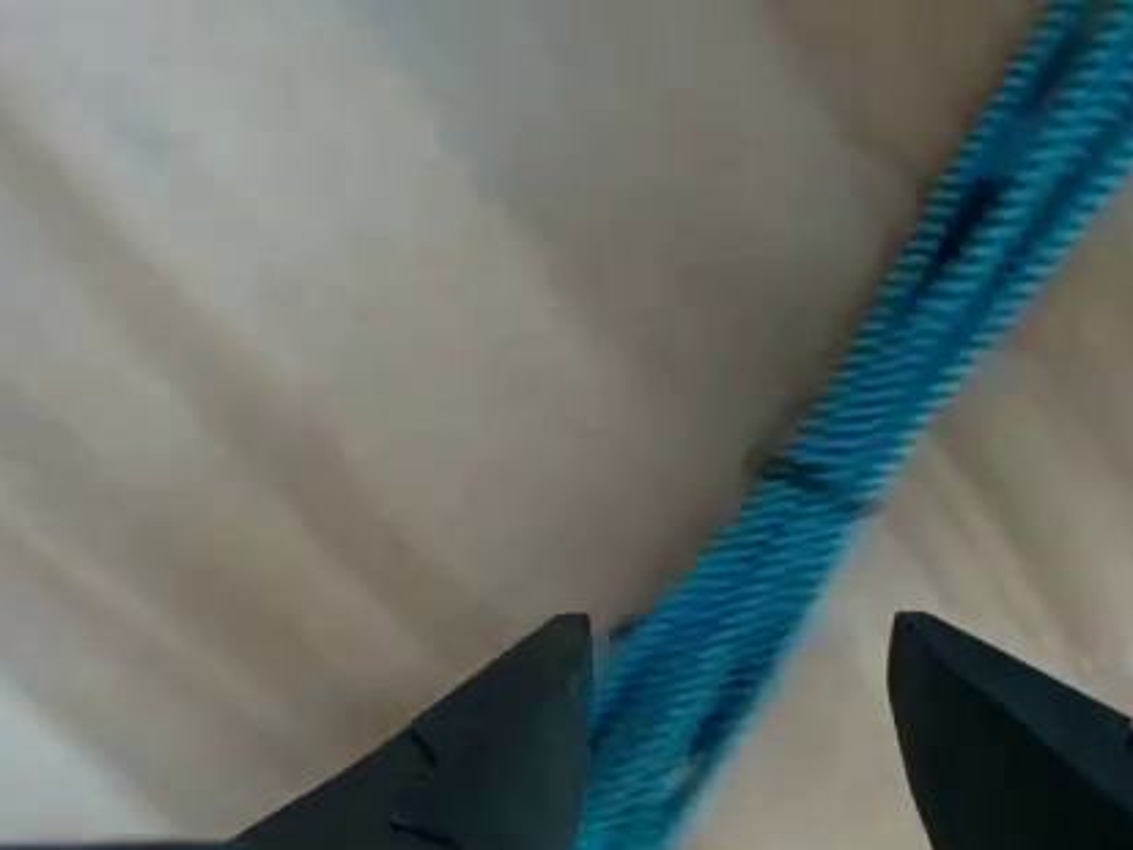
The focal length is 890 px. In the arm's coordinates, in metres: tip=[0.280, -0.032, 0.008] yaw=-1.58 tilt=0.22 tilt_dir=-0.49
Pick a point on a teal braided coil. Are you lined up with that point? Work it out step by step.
Teal braided coil: at (1120, 56)
Where the gripper would land: (735, 609)
Gap right in the picture ≈ 0.050 m
Gap up in the picture ≈ 0.074 m
Picture right, in the arm's axes = (cos(yaw), sin(yaw)) = (cos(-1.58), sin(-1.58)) = (-0.009, -1.000)
Picture up, in the arm's axes = (-sin(yaw), cos(yaw)) = (1.000, -0.009)
Move = gap right · picture right + gap up · picture up = 0.050 · (-0.009, -1.000) + 0.074 · (1.000, -0.009) = (0.074, -0.051) m
New position = tip + move = (0.280, -0.032) + (0.074, -0.051) = (0.354, -0.083) m
Length of the move = √(0.074² + (-0.051)²) = 0.090 m
Lined up (within 0.02 m)? 0.090 ≥ 0.02, so no
